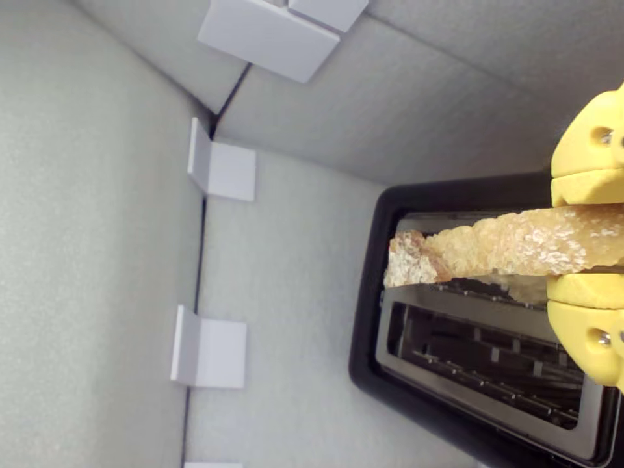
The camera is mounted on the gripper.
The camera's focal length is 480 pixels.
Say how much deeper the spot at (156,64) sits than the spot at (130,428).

9.1 centimeters.

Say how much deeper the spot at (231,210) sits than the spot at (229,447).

9.6 centimeters.

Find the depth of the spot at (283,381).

56.7 centimeters.

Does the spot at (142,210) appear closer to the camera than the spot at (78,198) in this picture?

No.

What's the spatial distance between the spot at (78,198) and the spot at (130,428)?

20.1 centimeters.

